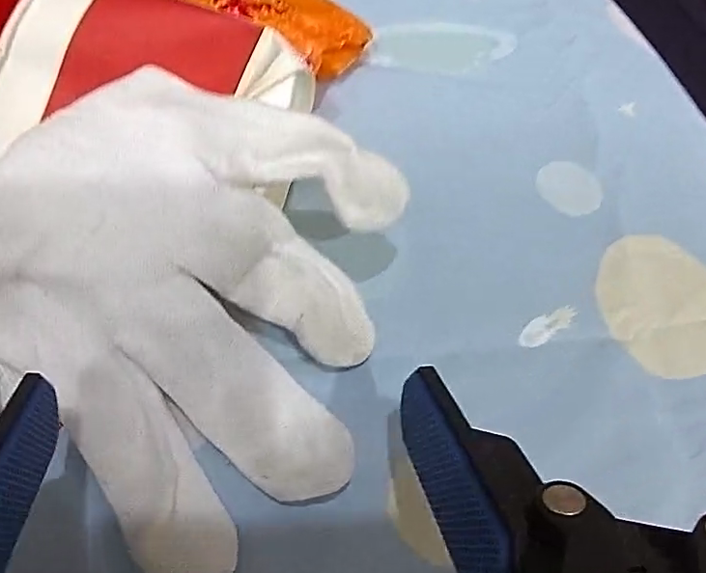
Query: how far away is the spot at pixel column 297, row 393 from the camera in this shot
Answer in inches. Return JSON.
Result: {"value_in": 6}
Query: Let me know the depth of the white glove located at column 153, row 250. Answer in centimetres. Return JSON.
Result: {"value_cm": 13}
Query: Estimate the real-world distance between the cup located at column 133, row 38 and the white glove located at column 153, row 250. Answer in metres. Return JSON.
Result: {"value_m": 0.06}
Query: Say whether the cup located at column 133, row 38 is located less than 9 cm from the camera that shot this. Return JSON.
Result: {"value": false}
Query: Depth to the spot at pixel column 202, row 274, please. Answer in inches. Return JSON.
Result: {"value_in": 5}
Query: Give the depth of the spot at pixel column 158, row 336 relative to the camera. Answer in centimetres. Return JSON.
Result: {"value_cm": 13}
